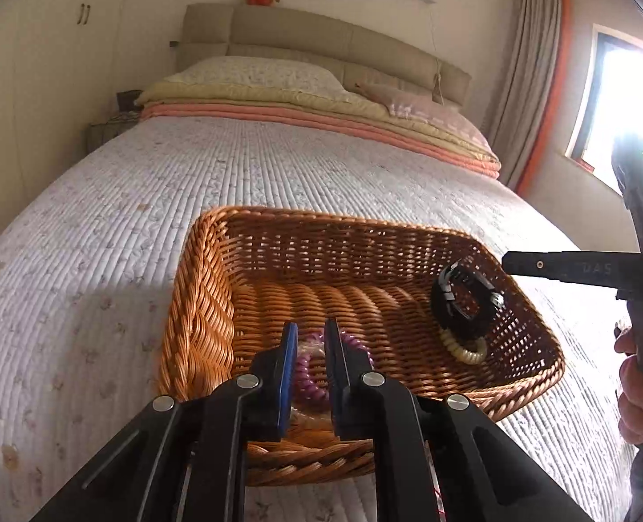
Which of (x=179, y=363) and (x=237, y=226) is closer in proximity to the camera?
(x=179, y=363)

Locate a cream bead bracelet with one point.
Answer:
(463, 349)

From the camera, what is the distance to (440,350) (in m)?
0.202

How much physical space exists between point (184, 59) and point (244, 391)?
1.679 metres

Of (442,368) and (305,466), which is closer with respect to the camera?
(305,466)

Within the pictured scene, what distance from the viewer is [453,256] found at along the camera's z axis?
0.275m

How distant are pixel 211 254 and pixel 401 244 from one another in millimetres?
168

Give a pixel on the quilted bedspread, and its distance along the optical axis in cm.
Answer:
[268, 162], 50.3 cm

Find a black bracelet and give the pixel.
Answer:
(463, 304)

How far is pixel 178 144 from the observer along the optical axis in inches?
20.10

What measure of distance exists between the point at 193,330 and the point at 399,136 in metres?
1.141

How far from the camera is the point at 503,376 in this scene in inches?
7.49

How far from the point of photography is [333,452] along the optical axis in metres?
0.085

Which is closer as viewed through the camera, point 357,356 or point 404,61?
point 357,356

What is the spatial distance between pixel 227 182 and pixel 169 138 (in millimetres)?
329

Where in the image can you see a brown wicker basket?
[205,304]

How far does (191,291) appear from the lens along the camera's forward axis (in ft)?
0.418

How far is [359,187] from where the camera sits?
49.6cm

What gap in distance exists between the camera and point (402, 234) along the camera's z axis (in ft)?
0.817

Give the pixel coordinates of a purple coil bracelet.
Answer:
(308, 375)

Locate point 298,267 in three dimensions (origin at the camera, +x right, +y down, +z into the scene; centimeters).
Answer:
(-2.0, 0.5, 23.2)

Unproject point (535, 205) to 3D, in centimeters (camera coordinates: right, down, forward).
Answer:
(152.8, -39.4, 148.8)
